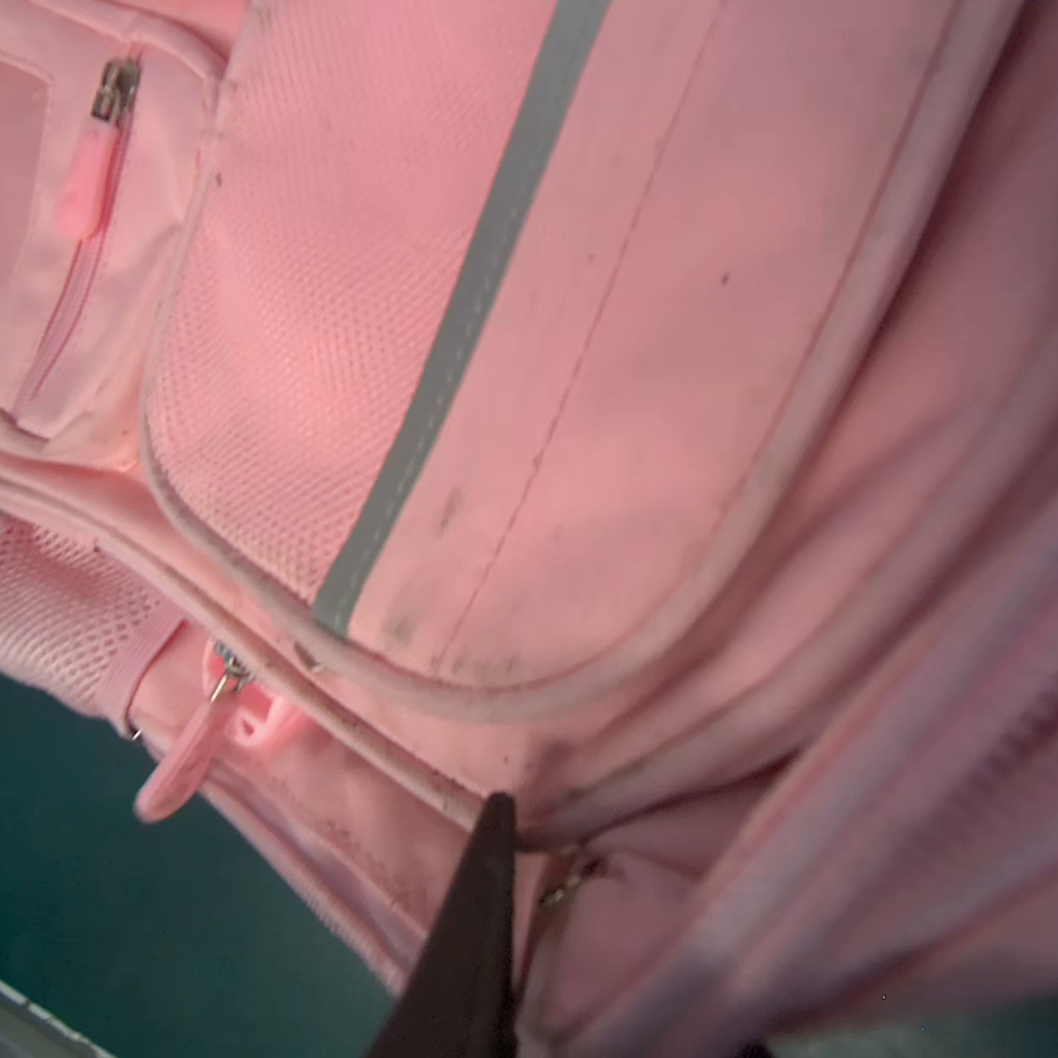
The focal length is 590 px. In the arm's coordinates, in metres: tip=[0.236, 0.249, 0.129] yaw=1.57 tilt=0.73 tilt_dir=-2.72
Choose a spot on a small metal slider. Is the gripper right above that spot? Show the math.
Small metal slider: pixel (577, 873)
Spot straight below the gripper: (554, 835)
Offset right in the picture ~ 0.007 m
Offset up in the picture ~ -0.002 m
Picture right, in the arm's axes = (cos(yaw), sin(yaw)) = (cos(1.57), sin(1.57)) = (0.001, 1.000)
Picture up, in the arm's axes = (-sin(yaw), cos(yaw)) = (-1.000, 0.001)
Move = offset right * picture right + offset up * picture up = 0.007 * (0.001, 1.000) + (-0.002) * (-1.000, 0.001) = (0.002, 0.007) m
New position = tip + move = (0.236, 0.249) + (0.002, 0.007) = (0.238, 0.256) m
Length of the move = sqrt(0.002**2 + 0.007**2) = 0.007 m
Lined up (within 0.02 m)? 0.007 < 0.02, so yes
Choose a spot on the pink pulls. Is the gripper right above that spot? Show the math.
Pink pulls: pixel (188, 768)
Spot straight below the gripper: (554, 835)
Offset right in the picture ~ -0.096 m
Offset up in the picture ~ 0.001 m
Picture right, in the arm's axes = (cos(yaw), sin(yaw)) = (cos(1.57), sin(1.57)) = (0.001, 1.000)
Picture up, in the arm's axes = (-sin(yaw), cos(yaw)) = (-1.000, 0.001)
Move = offset right * picture right + offset up * picture up = -0.096 * (0.001, 1.000) + 0.001 * (-1.000, 0.001) = (-0.001, -0.096) m
New position = tip + move = (0.236, 0.249) + (-0.001, -0.096) = (0.235, 0.153) m
Length of the move = sqrt((-0.001)**2 + (-0.096)**2) = 0.096 m
Lined up (within 0.02 m)? 0.096 >= 0.02, so no
